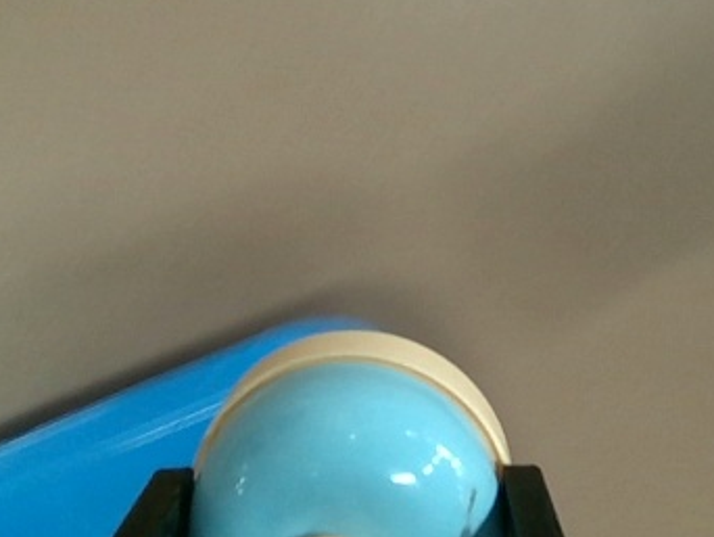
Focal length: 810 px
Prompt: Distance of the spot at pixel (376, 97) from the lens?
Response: 27.8 cm or so.

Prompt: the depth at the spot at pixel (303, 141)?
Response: The depth is 28.1 cm.

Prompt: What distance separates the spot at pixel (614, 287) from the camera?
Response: Estimated at 29.5 cm.

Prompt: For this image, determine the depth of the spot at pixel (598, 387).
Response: The depth is 30.4 cm.

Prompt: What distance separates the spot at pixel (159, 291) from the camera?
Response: Looks like 29.2 cm.

